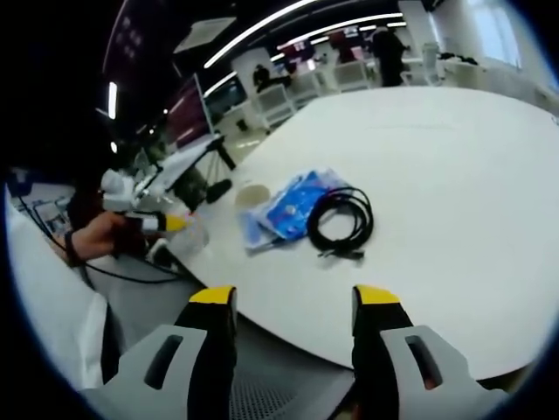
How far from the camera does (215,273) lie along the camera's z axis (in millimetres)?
315

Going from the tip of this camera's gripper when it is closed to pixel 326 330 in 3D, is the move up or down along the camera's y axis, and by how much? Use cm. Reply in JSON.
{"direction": "down", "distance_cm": 9.0}

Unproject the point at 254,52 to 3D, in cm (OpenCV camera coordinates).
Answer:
(-74.3, -337.2, 305.7)

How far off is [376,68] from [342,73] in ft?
1.946

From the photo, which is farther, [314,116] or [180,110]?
[314,116]

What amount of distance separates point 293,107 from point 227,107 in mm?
2466

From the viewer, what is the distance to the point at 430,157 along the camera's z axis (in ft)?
0.979

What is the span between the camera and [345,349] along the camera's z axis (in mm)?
149

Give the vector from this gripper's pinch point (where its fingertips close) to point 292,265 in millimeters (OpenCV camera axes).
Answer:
(-5, 35, 139)

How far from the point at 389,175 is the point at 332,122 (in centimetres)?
41.2

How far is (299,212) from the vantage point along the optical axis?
1.044 ft

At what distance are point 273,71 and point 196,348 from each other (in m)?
4.479

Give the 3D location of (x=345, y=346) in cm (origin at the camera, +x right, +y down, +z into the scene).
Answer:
(6.2, 15.5, 15.1)

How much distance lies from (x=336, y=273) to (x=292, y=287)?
64mm

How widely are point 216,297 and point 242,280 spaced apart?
211 millimetres

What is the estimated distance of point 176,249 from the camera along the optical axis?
1.430 feet

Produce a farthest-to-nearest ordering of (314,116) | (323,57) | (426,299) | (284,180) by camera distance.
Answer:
(323,57), (314,116), (284,180), (426,299)

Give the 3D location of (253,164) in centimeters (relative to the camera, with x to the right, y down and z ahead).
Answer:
(-11.7, -13.6, 61.8)

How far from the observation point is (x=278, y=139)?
0.721 meters

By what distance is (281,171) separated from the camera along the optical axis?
1.643 feet

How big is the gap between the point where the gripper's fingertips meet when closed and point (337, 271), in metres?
0.120

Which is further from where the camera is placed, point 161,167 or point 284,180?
point 161,167

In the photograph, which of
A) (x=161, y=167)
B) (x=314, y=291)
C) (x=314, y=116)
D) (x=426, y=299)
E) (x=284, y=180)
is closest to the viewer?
(x=426, y=299)

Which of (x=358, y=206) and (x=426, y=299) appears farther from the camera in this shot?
(x=358, y=206)

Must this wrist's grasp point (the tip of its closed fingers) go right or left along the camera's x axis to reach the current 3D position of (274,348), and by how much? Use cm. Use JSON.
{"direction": "left", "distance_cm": 2.8}

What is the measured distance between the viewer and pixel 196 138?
0.600m

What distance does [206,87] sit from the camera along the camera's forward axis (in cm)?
371.3
